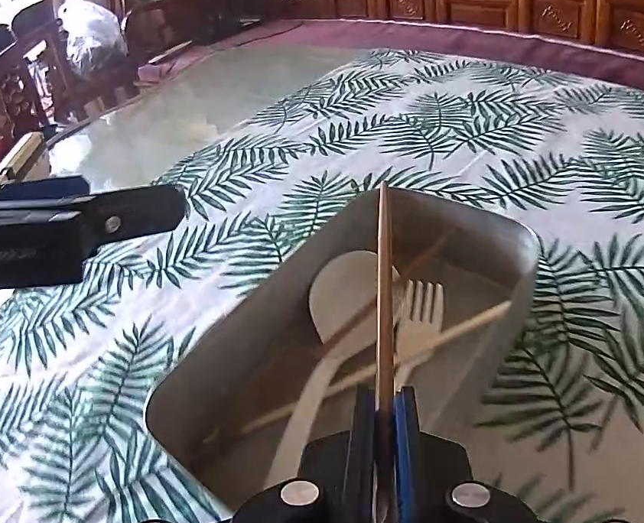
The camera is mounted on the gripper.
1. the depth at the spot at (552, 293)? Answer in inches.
10.5
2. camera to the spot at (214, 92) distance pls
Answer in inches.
27.7
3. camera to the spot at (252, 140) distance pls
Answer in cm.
52.4
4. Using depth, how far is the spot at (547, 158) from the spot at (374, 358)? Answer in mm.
264
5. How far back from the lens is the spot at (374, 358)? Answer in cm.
24.9
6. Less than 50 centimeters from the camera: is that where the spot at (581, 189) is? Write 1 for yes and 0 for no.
1
